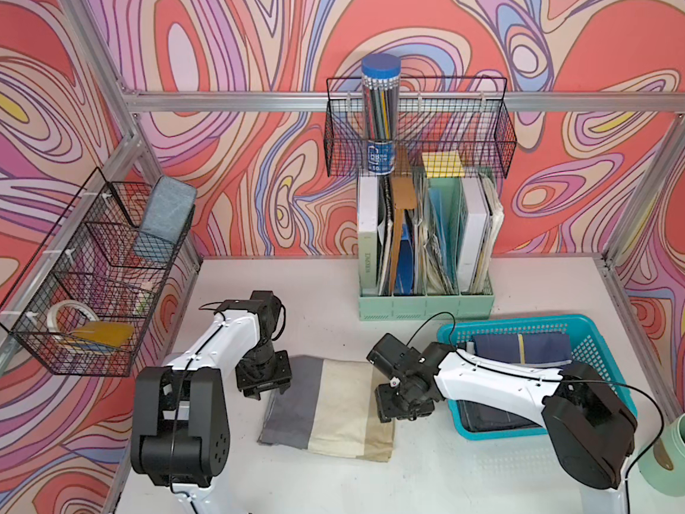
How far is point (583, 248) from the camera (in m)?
1.258
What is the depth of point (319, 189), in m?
1.100
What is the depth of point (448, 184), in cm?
108.5
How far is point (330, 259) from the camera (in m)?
1.261
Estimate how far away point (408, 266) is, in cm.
103.4
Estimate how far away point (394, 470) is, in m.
0.874
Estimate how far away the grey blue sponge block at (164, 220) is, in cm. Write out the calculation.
Physical size ≈ 16.0 cm
Opposite edges: (149, 260), (179, 181)
Apparent size = √((179 - 149)² + (260 - 181)²) = 85 px
Focal length ≈ 440 px
Depth = focal length · physical size / apparent size = 440 · 16.0 / 85 = 82.8 cm
